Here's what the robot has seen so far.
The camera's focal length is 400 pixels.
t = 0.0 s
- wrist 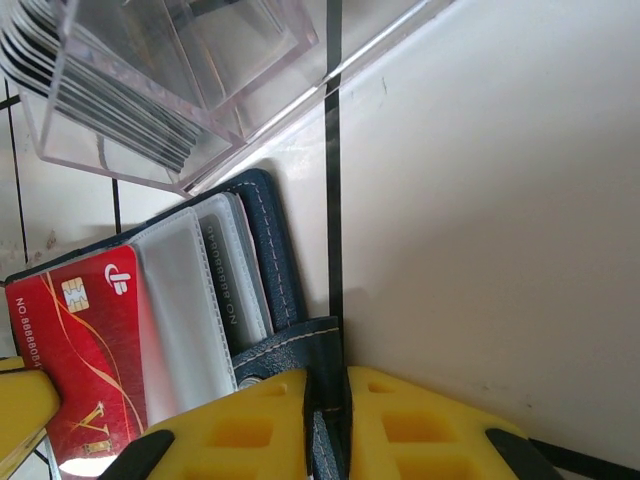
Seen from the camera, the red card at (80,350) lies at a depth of 0.133 m.
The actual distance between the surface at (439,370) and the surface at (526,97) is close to 0.055 m.
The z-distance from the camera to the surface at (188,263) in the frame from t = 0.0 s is 0.109 m.
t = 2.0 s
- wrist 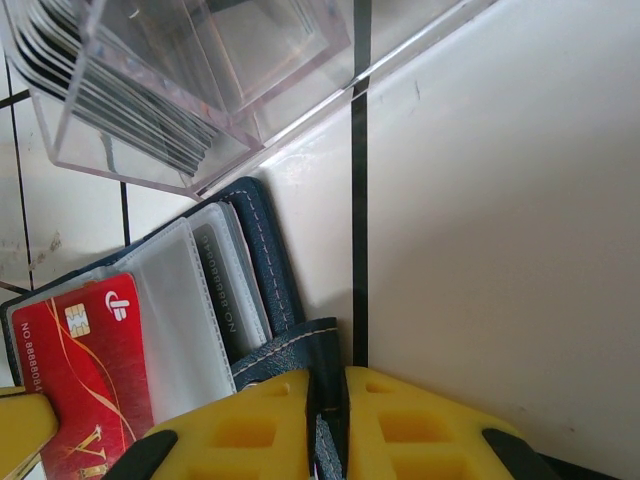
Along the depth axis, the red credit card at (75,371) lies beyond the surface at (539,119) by 0.066 m.
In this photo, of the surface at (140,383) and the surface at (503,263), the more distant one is the surface at (140,383).
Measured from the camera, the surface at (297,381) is 0.082 m away.
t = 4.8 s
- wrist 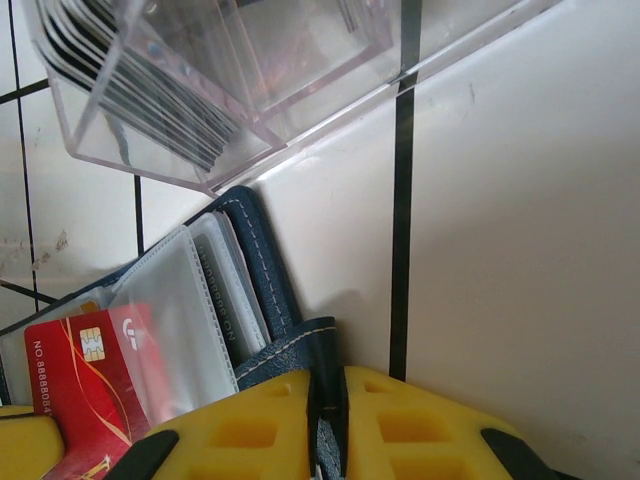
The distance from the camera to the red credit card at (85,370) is 0.135 m.
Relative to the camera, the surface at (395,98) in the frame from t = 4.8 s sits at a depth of 0.082 m.
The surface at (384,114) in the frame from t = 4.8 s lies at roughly 0.083 m from the camera.
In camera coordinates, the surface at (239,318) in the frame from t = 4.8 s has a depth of 0.106 m.
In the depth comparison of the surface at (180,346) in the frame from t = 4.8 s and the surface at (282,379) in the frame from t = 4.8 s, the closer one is the surface at (282,379) in the frame from t = 4.8 s.
